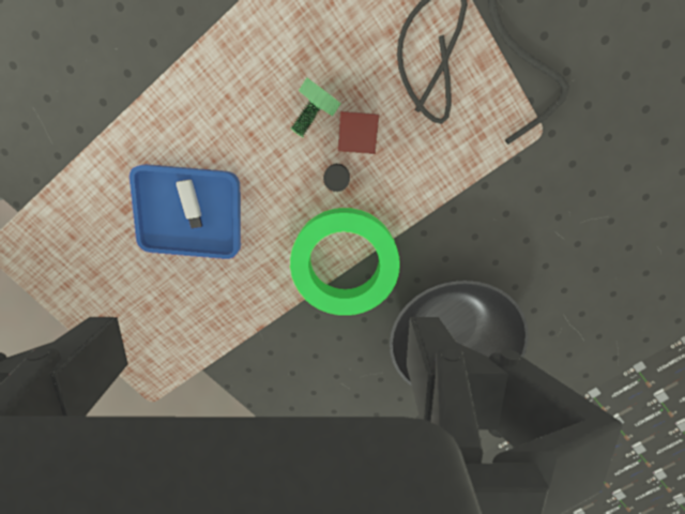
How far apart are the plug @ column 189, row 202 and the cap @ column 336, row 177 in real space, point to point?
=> 15.5 cm
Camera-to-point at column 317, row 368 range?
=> 49.3 cm
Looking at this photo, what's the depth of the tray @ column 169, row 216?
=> 42.6 cm
